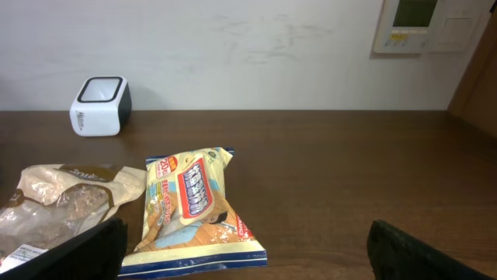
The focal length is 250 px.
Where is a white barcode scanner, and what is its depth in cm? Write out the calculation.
Position in the image: (101, 108)
Opposite edges: (71, 106), (131, 106)
Size in the image = 131 - 71 = 60 px
True size ≈ 11.7 cm
Depth = focal length · true size / size in the image = 250 · 11.7 / 60 = 48.8 cm
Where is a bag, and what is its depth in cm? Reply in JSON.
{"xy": [197, 237], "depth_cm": 23.4}
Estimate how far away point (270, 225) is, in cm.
31.6
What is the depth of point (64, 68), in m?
0.57
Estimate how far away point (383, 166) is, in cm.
43.7
